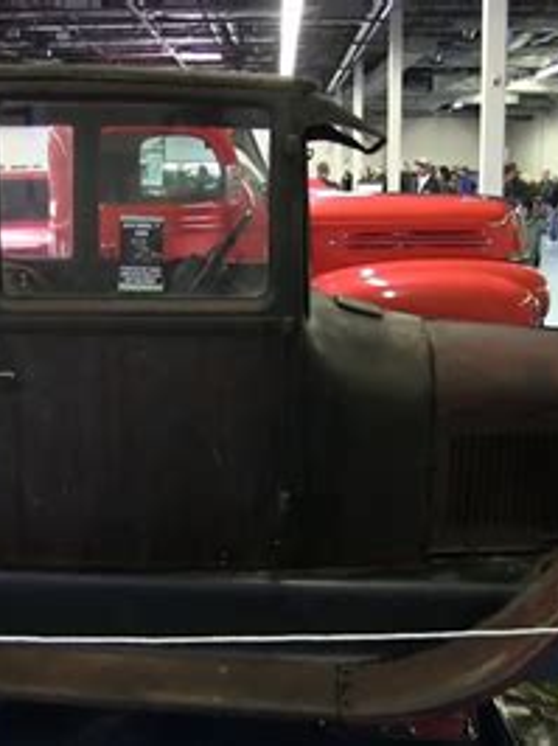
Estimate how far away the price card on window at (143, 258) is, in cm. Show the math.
Edges: (139, 215), (139, 293)
True size ≈ 18.8 cm
Size in the image = 293 - 215 = 78 px
Focal length ≈ 1050 px
Distance = focal length * true size / size in the image = 1050 * 18.8 / 78 = 253.1 cm
